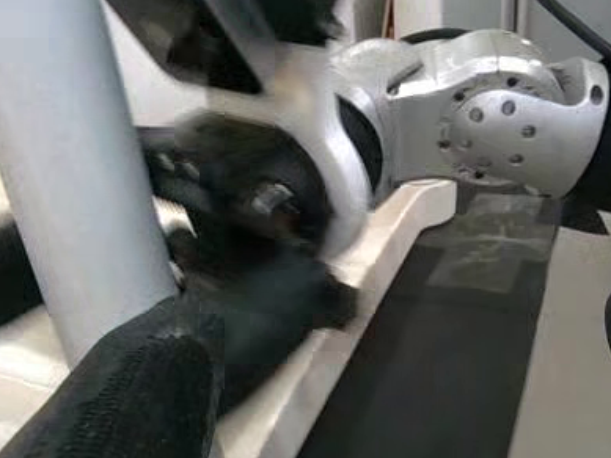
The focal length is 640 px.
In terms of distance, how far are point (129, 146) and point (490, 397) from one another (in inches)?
9.83

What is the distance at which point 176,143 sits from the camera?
192 mm

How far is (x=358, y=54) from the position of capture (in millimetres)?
246

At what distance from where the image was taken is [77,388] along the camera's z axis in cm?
7.5

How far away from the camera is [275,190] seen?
190mm

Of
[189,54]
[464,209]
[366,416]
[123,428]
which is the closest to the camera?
[123,428]

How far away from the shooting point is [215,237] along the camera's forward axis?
0.671 feet

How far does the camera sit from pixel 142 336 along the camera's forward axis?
0.274 feet

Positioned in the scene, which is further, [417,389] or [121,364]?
[417,389]

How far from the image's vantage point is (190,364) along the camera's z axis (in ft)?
0.278

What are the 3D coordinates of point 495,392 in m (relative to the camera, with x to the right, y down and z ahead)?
(0.105, 0.091, 0.344)

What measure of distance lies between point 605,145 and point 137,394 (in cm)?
21.0

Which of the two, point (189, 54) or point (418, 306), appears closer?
point (189, 54)

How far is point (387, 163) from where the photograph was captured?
0.793 feet

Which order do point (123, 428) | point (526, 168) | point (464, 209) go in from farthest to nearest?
point (464, 209)
point (526, 168)
point (123, 428)

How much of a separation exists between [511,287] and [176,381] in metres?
0.384

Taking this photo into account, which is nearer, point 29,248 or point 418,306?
point 29,248

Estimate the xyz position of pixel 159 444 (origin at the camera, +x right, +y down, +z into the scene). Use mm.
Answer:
(-17, 25, 75)

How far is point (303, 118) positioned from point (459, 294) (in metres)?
0.277

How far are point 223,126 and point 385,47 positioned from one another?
87 millimetres

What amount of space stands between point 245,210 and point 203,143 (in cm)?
2.3

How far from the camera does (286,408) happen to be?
0.295 metres

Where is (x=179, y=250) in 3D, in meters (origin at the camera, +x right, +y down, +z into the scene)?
(-0.041, 0.007, 0.216)
